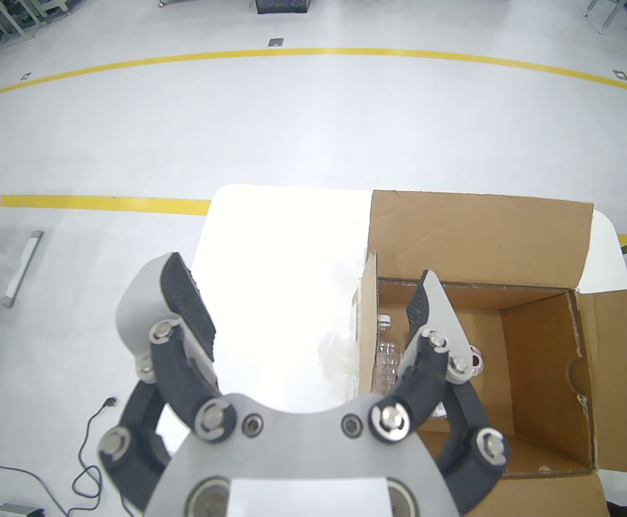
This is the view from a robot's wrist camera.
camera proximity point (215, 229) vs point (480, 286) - point (480, 286)
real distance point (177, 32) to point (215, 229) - 267.7 cm
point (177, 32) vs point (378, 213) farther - point (177, 32)
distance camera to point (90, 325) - 112.5 cm
